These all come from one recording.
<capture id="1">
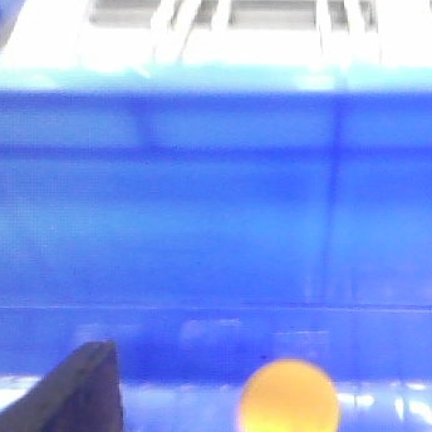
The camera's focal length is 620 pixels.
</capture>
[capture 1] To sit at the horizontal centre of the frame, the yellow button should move left.
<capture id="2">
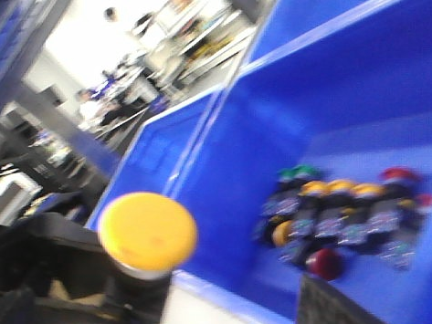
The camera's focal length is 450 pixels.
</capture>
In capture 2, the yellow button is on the left.
